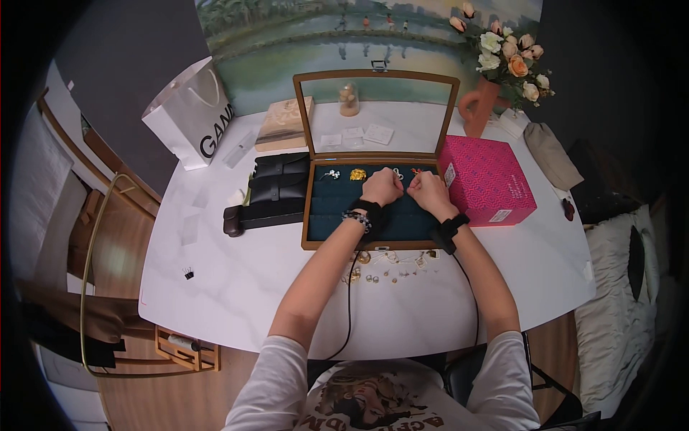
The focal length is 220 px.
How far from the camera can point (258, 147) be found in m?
0.649

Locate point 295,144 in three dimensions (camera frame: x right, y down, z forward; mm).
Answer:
(-157, -248, 630)

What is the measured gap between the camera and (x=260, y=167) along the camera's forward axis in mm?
602

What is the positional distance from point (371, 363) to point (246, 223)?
1.577 feet

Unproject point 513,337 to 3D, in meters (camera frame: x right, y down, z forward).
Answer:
(0.282, 0.189, 0.258)

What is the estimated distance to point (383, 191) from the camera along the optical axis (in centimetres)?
42.0

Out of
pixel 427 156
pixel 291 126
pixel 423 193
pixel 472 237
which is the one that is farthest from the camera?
pixel 291 126

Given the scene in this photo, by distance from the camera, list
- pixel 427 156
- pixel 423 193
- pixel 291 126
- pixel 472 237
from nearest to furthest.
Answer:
pixel 472 237
pixel 423 193
pixel 427 156
pixel 291 126

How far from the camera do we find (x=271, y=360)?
23.6 centimetres

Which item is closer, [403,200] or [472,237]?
[472,237]

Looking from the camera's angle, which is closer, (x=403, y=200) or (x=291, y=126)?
(x=403, y=200)

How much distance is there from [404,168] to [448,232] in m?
0.234

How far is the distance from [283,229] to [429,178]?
1.227 feet

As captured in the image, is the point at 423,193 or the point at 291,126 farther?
the point at 291,126

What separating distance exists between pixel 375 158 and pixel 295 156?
0.711 feet

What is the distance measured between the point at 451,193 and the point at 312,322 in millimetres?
417

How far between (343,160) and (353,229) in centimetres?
27.8

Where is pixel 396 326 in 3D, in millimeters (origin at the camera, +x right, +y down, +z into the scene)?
(104, 208, 416)

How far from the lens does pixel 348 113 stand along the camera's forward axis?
0.702 m

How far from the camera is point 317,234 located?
0.501 meters

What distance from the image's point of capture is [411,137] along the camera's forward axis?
0.641 meters

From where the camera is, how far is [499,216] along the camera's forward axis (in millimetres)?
434

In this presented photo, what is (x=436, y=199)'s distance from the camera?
418 millimetres
